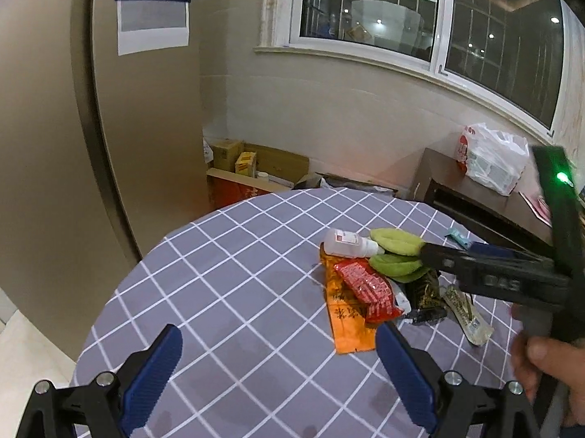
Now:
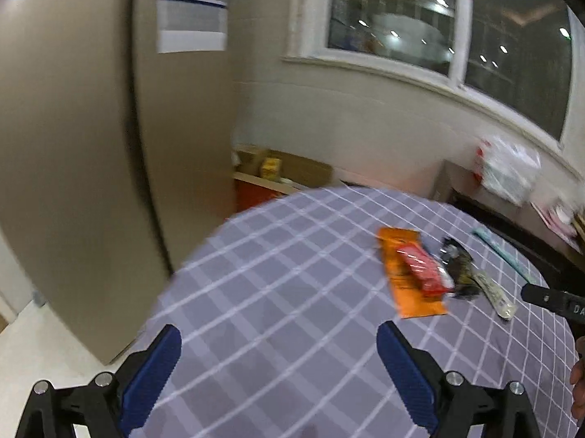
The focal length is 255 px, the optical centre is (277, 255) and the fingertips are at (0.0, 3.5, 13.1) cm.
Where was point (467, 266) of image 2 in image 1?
[432, 284]
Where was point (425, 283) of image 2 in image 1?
[371, 309]
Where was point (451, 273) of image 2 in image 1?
[411, 294]
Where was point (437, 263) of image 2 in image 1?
[391, 283]
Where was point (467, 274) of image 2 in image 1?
[432, 295]
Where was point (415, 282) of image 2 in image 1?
[360, 308]
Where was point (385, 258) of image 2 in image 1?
[325, 279]
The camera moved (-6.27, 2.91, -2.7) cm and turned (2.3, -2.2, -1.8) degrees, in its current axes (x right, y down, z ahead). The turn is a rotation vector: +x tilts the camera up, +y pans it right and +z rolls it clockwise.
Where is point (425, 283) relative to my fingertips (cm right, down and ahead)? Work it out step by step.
Same point in image 1: (371, 309)
Lens distortion: too large to triangulate
Depth by eye ≈ 22.4 cm
Right of the camera ≈ 14.8 cm
Down from the camera ≈ 2.8 cm
From the fingertips = (right, down, depth) − fingertips = (14.8, 2.8, 22.4) − (0.0, 3.5, 13.1) = (14.8, -0.7, 9.3) cm
Between the fingers? no
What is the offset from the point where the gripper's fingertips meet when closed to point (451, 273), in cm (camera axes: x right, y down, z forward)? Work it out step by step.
Same point in image 1: (411, 294)
Lens distortion: significant, but it mostly cancels in the depth
With the camera's turn undone = (411, 294) rotated by (-2.3, 2.2, 1.8) degrees = (423, 310)
Shift in y = 310 − 273 = 37 px
Pixels from centre = 310 − 255 = 55 px
Depth = (focal length × move down − pixels from centre × move ahead) / shift = (255 × 2.91 − 55 × (-2.7)) / 37 = (742.05 − (-148.5)) / 37 = 890.55 / 37 = 24.1 cm
Right of the camera ≈ 19.9 cm
Down from the camera ≈ 2.1 cm
From the fingertips = (right, down, depth) − fingertips = (19.9, 2.1, 24.1) − (0.0, 3.5, 13.1) = (19.9, -1.4, 11.0) cm
Between the fingers? no
